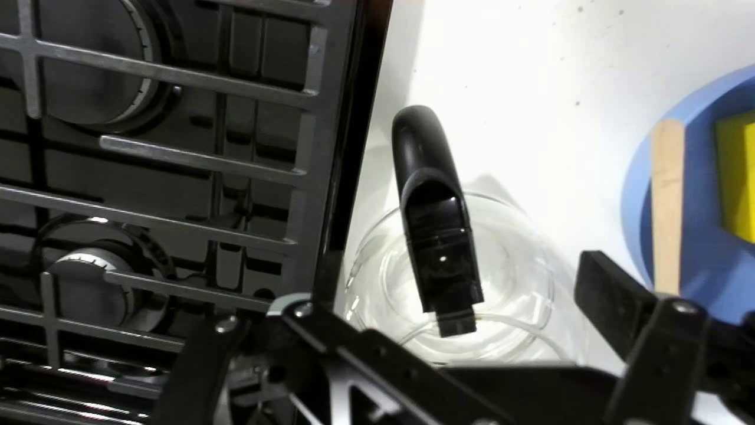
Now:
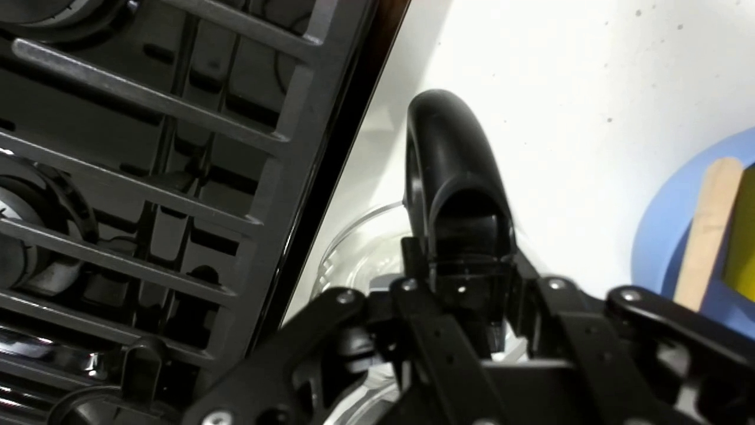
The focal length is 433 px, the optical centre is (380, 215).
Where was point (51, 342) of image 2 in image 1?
[154, 370]
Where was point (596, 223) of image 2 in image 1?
[587, 196]
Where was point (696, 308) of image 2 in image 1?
[676, 254]
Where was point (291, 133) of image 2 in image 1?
[306, 166]
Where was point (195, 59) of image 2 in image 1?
[228, 121]
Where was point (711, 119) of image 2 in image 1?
[671, 85]
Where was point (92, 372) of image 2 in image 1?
hidden
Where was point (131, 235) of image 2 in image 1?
[201, 272]
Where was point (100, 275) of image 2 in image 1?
[182, 310]
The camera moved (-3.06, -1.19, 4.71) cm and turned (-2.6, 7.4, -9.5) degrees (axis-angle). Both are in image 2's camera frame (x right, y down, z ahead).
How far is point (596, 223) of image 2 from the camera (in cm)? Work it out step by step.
Match in image 1: (587, 196)
Lens distortion: small
Corrected for the turn = (587, 196) rotated by (2.6, -7.4, 9.5) degrees = (524, 206)
Disparity in x = 524 − 596 = -72 px
Pixels from centre = 524 − 380 = 144 px
Depth = (focal length × move right − pixels from centre × move ahead) / disparity = (433 × (-3.06) − 144 × 4.71) / (-72) = (-1324.98 − 678.24) / (-72) = -2003.22 / (-72) = 27.8 cm
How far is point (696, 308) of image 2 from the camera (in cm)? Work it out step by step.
Match in image 1: (676, 254)
Lens distortion: small
Corrected for the turn = (676, 254) rotated by (2.6, -7.4, 9.5) degrees = (591, 272)
Disparity in x = 591 − 696 = -105 px
Pixels from centre = 591 − 380 = 211 px
Depth = (focal length × move right − pixels from centre × move ahead) / disparity = (433 × (-3.06) − 211 × 4.71) / (-105) = (-1324.98 − 993.81) / (-105) = -2318.79 / (-105) = 22.1 cm
